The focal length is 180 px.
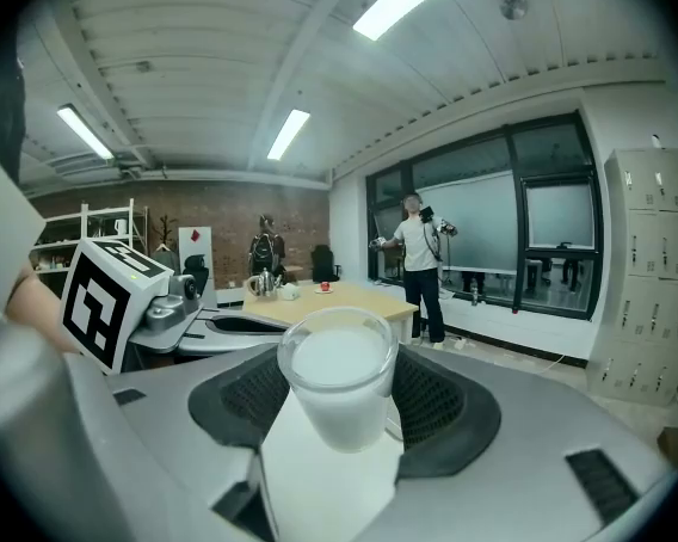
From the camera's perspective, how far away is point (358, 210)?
3383 mm

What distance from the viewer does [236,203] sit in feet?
10.333

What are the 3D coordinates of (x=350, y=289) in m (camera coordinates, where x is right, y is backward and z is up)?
(0.098, -1.564, -0.162)

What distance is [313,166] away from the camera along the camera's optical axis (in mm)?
3517

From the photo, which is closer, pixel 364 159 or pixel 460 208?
pixel 460 208

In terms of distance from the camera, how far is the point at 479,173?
1.779 m

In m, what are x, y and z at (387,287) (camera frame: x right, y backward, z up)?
(0.840, -3.083, -0.286)

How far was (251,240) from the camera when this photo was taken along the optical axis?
3407mm

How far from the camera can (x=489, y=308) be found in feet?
5.787

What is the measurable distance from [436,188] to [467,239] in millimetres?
894

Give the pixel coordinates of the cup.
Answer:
[339, 390]

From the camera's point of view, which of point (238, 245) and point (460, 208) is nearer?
point (460, 208)

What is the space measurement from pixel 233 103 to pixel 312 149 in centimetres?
161.2

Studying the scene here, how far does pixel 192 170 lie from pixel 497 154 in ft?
15.217

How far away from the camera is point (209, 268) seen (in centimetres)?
255.5

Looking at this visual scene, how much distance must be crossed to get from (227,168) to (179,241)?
1.707 metres

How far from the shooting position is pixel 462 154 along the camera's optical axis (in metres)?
1.892
